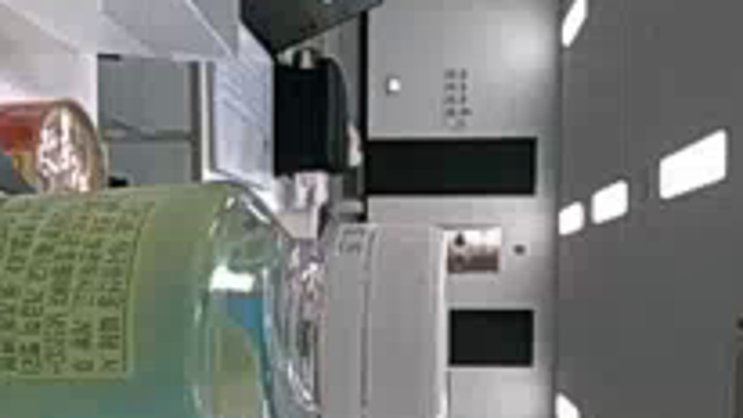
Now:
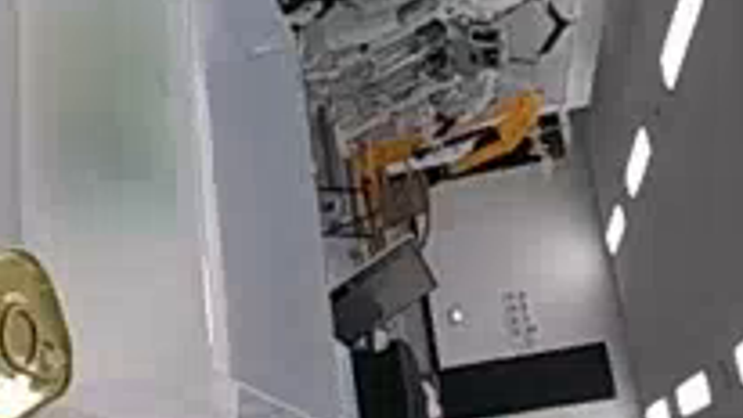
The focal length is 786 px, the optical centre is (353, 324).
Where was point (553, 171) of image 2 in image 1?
out of view
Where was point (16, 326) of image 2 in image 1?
out of view
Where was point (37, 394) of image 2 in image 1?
out of view
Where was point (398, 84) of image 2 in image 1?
out of view
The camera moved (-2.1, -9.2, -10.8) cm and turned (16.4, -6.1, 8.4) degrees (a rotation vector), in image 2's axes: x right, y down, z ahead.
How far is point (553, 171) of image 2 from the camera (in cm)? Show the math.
Match in image 1: out of view, so can't triangulate
Depth ≈ 605.9 cm
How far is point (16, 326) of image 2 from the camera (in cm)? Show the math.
Match in image 1: out of view, so can't triangulate
Depth ≈ 25.7 cm
